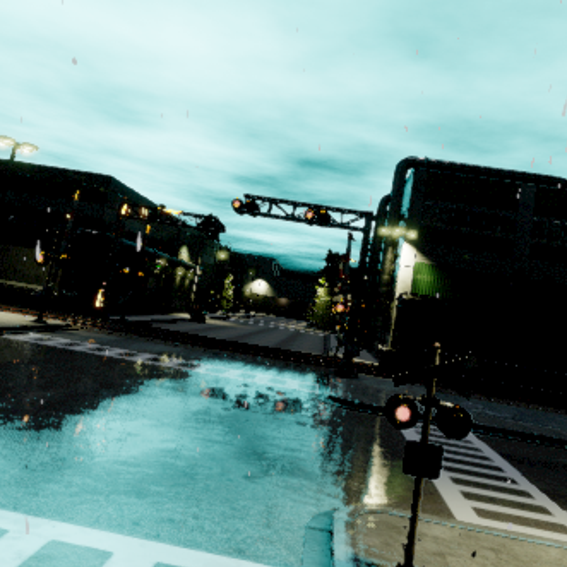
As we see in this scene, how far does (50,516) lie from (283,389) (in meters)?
15.5

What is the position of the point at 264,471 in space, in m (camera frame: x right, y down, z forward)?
(-0.38, 3.84, 11.68)

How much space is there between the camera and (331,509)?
33.3ft

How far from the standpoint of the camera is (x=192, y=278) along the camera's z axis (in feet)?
246

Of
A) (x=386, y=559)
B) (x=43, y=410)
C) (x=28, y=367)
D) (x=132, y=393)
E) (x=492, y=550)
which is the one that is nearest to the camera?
(x=386, y=559)

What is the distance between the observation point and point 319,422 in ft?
58.1

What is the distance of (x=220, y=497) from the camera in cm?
982

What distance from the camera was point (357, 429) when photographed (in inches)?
693

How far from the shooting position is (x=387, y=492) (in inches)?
460

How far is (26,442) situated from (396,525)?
7.07m

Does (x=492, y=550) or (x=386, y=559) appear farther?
(x=492, y=550)

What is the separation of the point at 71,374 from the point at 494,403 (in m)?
21.7

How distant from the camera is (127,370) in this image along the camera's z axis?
21.3 meters

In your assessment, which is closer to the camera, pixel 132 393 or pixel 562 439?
pixel 132 393

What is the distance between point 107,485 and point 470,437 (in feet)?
45.2

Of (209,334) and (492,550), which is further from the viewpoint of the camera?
(209,334)

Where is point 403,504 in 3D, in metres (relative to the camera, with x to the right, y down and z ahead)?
(2.35, 4.27, 11.10)

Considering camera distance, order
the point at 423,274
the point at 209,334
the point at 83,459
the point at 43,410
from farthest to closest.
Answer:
the point at 209,334 → the point at 423,274 → the point at 43,410 → the point at 83,459

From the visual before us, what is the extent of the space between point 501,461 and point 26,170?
40457mm

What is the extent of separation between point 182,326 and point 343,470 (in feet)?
130

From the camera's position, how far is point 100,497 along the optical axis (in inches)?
353

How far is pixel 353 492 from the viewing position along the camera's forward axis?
1132cm

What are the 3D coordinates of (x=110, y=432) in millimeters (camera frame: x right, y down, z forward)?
(-3860, 3290, 12664)
